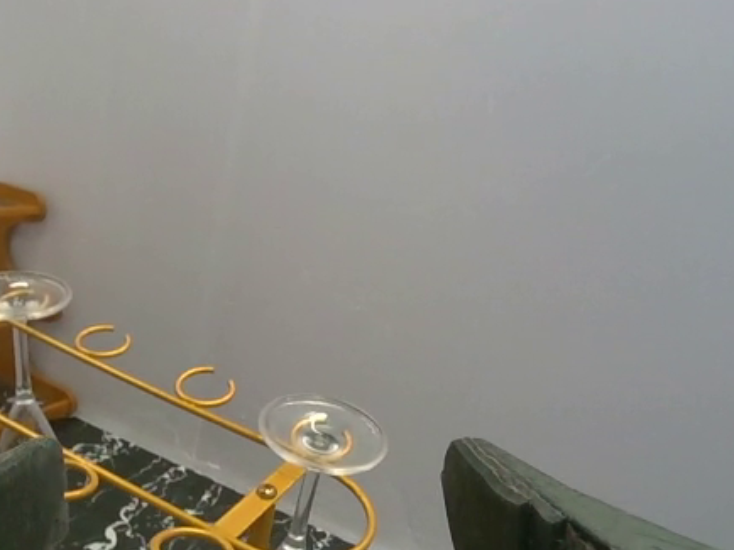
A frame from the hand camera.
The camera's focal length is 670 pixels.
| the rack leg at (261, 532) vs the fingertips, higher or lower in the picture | lower |
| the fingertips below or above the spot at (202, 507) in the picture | above |
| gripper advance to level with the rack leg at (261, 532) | 2.3 inches |
